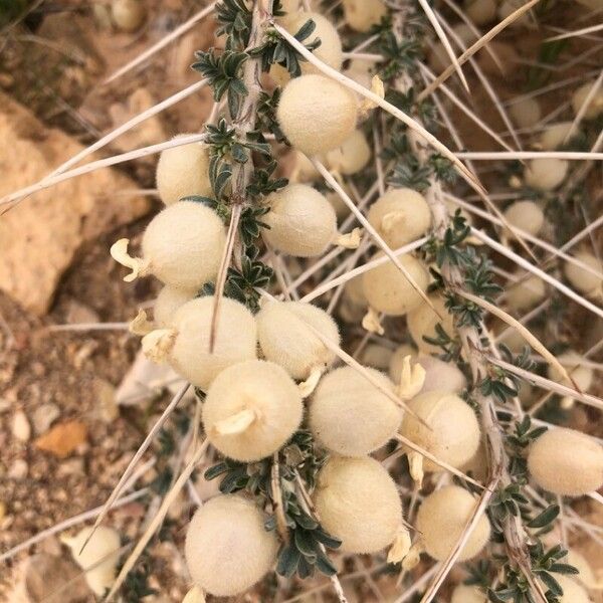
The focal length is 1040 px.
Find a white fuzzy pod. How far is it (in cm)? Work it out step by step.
Pixel: (228, 546)
Opposite edges: (224, 596), (233, 494)
Apparent size = √((233 − 224)² + (596 − 494)²) = 102 px
Real size ≈ 1.6 cm
Distance from the camera = focal length × real size ÷ apparent size = 1040 × 1.6 ÷ 102 = 16.3 cm
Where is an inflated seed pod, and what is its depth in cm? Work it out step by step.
Pixel: (178, 246)
Opposite edges: (124, 264), (224, 230)
Apparent size = √((224 − 124)² + (264 − 230)²) = 106 px
Real size ≈ 1.8 cm
Distance from the camera = focal length × real size ÷ apparent size = 1040 × 1.8 ÷ 106 = 17.7 cm
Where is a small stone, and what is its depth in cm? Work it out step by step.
Pixel: (62, 438)
Opposite edges: (38, 448), (86, 429)
Apparent size = √((86 − 38)² + (448 − 429)²) = 52 px
Real size ≈ 1.5 cm
Distance from the camera = focal length × real size ÷ apparent size = 1040 × 1.5 ÷ 52 = 30.0 cm
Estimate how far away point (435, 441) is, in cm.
18.6
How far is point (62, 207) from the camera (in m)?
0.316
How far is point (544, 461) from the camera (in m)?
0.196
